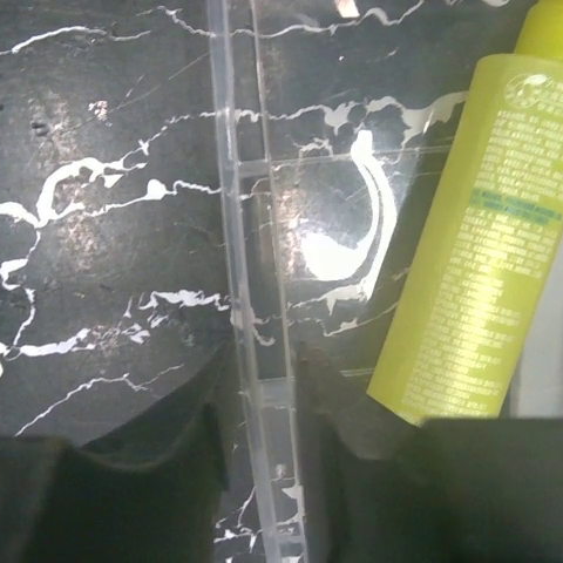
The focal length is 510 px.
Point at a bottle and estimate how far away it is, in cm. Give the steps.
Position in the image: (540, 99)
Opposite edges: (438, 188), (561, 229)
Size in pixels = √((561 − 438)² + (229 − 188)²) = 130 px
True size ≈ 3.8 cm
Distance = focal length × true size / size in pixels = 510 × 3.8 / 130 = 14.9 cm
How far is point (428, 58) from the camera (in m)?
0.180
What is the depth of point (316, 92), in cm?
17.8
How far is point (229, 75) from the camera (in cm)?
17.3
